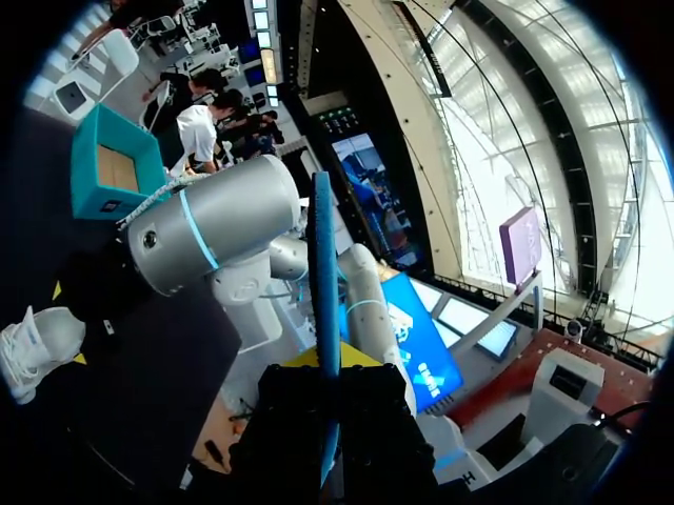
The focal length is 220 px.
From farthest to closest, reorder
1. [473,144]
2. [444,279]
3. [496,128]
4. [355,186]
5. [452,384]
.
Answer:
[355,186], [444,279], [473,144], [496,128], [452,384]

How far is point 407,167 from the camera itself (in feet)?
19.225

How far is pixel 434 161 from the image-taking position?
18.088 ft

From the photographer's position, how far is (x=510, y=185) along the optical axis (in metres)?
3.809

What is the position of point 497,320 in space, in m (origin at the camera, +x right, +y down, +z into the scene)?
(1.518, 0.588, 1.619)

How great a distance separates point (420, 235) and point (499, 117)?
4309 mm

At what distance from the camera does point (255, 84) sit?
5422 millimetres

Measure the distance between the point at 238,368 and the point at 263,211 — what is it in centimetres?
238.3

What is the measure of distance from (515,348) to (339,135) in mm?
7136

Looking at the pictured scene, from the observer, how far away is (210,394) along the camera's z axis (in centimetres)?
53.5

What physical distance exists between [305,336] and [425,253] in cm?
558.4

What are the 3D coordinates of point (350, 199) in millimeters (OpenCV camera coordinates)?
(483, -1879, 7017)

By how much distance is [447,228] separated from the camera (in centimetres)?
591.1

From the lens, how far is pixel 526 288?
1646 mm

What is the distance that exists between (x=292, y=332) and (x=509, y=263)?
2.155 m

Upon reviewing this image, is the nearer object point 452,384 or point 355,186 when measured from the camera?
point 452,384

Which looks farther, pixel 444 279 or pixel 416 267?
pixel 416 267

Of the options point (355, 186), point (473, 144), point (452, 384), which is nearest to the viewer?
point (452, 384)

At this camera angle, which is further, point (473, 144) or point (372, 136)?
point (372, 136)

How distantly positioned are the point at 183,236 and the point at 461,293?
564.4cm

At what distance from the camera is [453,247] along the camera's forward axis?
5999 mm

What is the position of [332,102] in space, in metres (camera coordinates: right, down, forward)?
(-0.098, -5.246, 6.221)

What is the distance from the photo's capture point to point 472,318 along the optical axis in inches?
112.44
